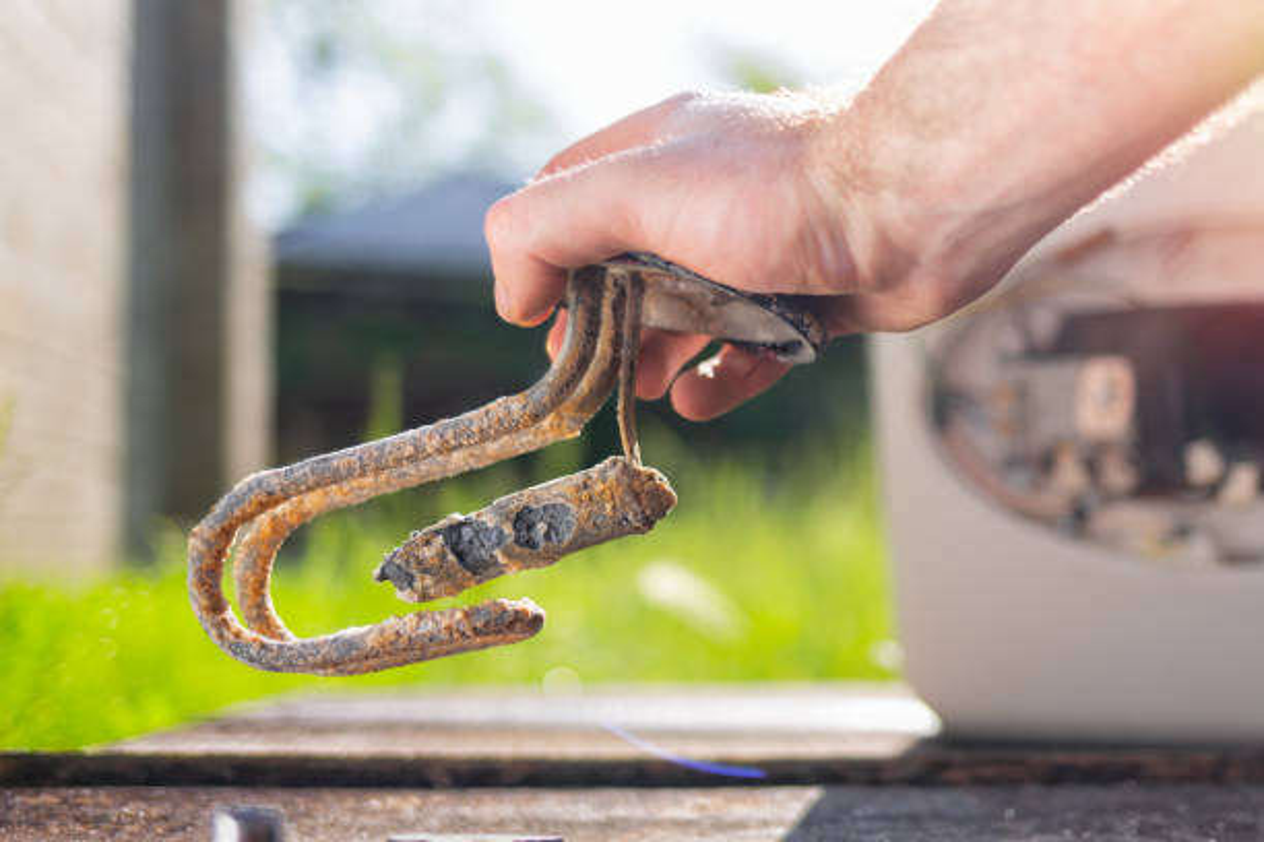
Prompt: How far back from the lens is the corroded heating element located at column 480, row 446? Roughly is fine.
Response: 0.49 m

